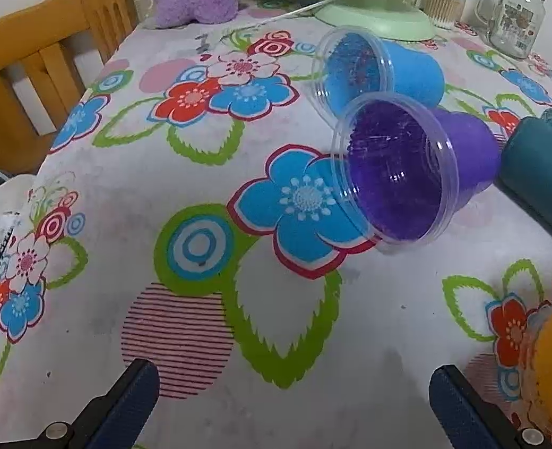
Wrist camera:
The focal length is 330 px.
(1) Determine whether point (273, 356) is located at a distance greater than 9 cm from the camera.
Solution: yes
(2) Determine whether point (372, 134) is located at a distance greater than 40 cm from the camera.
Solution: no
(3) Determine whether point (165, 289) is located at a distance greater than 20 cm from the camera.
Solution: no
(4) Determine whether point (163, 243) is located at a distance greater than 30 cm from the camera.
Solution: no
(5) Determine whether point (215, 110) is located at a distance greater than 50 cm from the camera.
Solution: no
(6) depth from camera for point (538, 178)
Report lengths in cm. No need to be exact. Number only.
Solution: 16
